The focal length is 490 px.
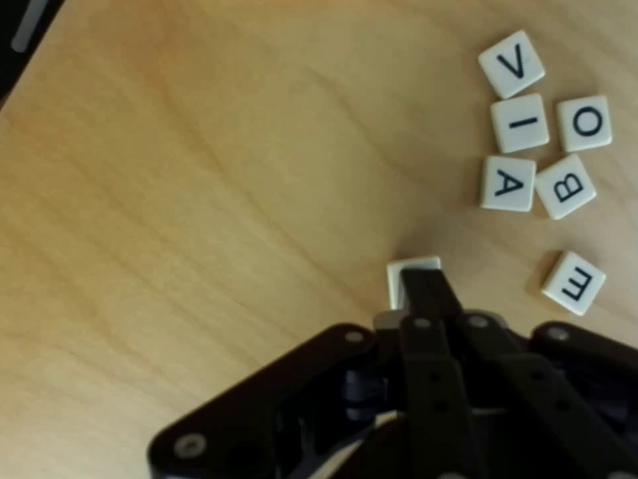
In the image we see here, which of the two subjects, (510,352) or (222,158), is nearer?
(510,352)

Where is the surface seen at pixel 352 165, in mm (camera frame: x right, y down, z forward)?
(12, -26, 173)

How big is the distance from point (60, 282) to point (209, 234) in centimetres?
5.2

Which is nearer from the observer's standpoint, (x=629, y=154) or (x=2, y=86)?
(x=629, y=154)

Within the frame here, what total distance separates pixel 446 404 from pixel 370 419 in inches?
1.57

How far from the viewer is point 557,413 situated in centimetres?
8.5

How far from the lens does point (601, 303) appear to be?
185 millimetres

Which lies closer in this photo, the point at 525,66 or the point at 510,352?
the point at 510,352

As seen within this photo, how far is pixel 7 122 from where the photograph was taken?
0.537ft

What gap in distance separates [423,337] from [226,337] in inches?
3.11

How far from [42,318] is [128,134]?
0.068 m

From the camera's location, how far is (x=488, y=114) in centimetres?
17.7

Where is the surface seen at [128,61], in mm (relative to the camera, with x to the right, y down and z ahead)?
(-63, -59, 166)

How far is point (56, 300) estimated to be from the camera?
0.167 m

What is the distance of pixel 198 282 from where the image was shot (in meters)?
0.171

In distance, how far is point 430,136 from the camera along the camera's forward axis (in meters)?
0.175

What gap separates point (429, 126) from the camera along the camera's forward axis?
0.175 metres

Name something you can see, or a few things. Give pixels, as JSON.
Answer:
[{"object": "small white tile", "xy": [395, 282]}]
